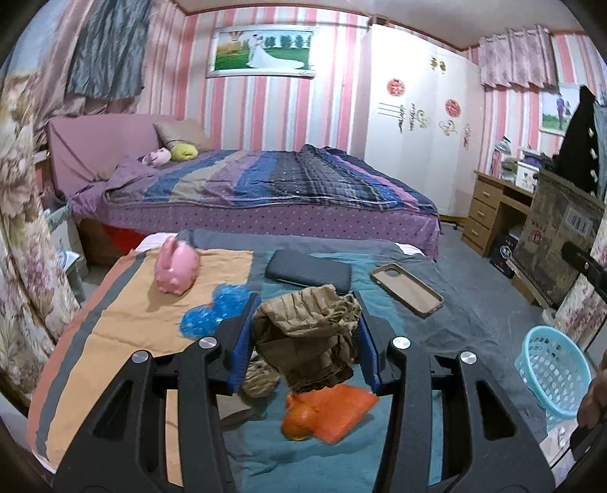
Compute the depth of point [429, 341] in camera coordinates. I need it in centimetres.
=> 29.5 centimetres
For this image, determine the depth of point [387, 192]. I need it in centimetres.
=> 106.6 centimetres
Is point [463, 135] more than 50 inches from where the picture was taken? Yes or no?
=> yes
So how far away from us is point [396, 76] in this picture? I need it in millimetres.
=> 1818 millimetres
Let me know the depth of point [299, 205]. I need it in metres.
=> 0.948 metres
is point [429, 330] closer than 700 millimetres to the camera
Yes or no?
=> yes
